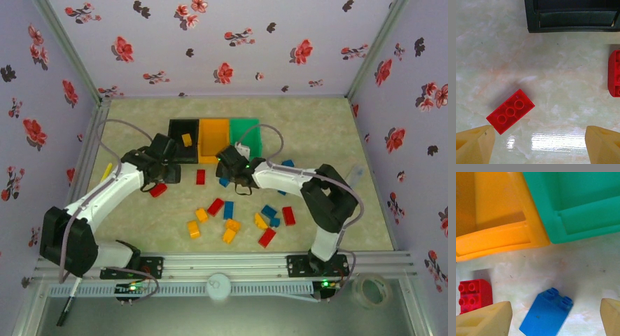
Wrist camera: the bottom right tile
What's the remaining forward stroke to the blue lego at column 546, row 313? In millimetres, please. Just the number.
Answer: 13
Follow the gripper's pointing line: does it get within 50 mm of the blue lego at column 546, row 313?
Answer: yes
